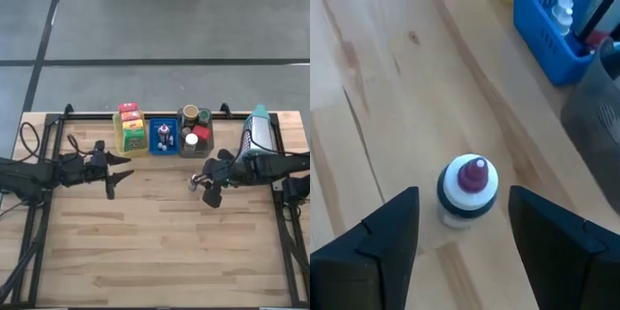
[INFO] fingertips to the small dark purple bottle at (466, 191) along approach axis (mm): 27
